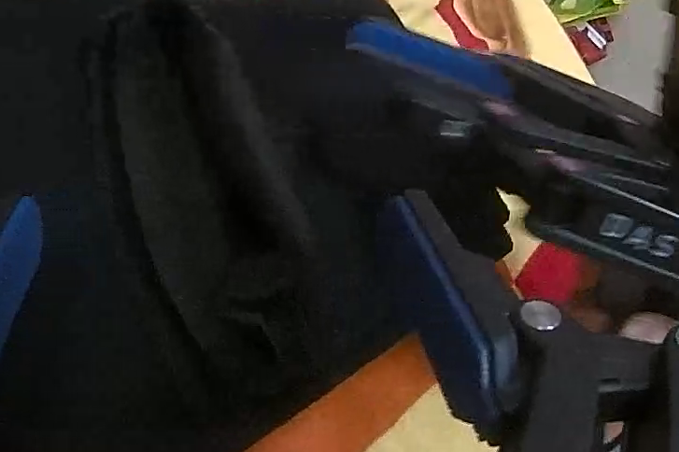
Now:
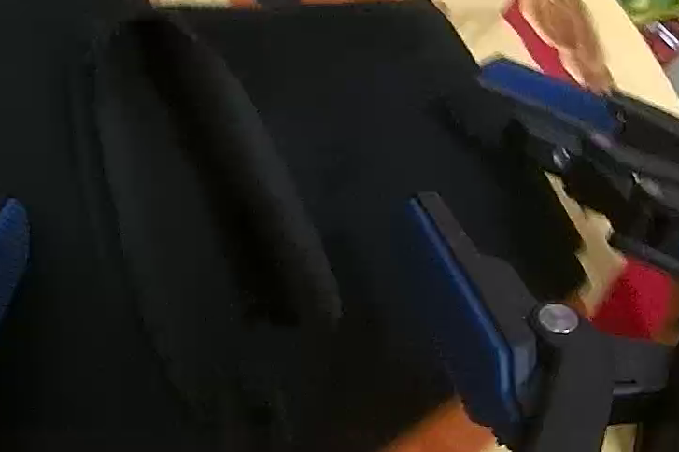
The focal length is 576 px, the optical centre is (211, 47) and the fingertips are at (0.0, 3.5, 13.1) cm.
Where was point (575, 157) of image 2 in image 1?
[476, 129]
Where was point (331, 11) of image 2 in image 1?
[295, 0]
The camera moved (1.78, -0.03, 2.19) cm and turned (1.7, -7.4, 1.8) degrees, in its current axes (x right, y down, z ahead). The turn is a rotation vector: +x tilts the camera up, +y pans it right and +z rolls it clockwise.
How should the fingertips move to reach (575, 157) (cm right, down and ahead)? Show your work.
In image 1: (476, 129)
Lens distortion: too large to triangulate
Estimated depth ≈ 13.8 cm
Right of the camera ≈ 10.4 cm
Down from the camera ≈ 3.1 cm
Offset = (right, down, depth) - fingertips = (10.4, 3.1, 13.8) - (0.0, 3.5, 13.1) = (10.4, -0.4, 0.7) cm
Would closing now pinch that exact spot? no
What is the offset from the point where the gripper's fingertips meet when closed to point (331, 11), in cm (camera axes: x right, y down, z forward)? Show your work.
In image 1: (295, 0)
Lens distortion: small
With the camera's turn undone = (295, 0) rotated by (-1.7, 7.4, -1.8) degrees = (371, 12)
Parallax in x = 371 - 331 = 40 px
Pixels from centre = 371 - 211 = 160 px
Depth = (focal length × move right - pixels from centre × move ahead) / parallax = (576 × 1.78 - 160 × 2.19) / 40 = (1025.28 - 350.4) / 40 = 674.88 / 40 = 16.9 cm
Right of the camera = (x - centre x) × depth / focal length = (331 - 211) × 16.9 / 576 = 3.5 cm
Down from the camera = (y - centre y) × depth / focal length = (11 - 47) × 16.9 / 576 = -1.1 cm
Offset = (right, down, depth) - fingertips = (3.5, -1.1, 16.9) - (0.0, 3.5, 13.1) = (3.5, -4.6, 3.8) cm
Would closing now pinch that exact spot? no
